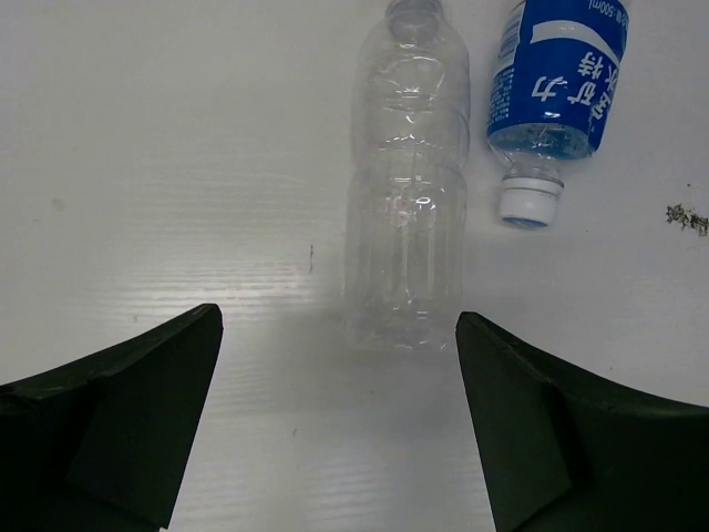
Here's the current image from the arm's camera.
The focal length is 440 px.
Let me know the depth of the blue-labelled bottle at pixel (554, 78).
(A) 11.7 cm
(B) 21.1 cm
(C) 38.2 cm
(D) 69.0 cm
(B)
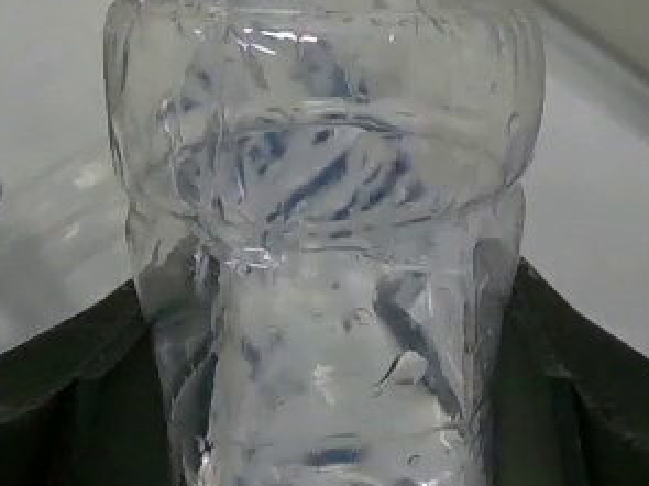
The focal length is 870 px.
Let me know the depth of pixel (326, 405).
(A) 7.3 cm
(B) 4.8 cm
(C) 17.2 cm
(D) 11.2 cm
(D)
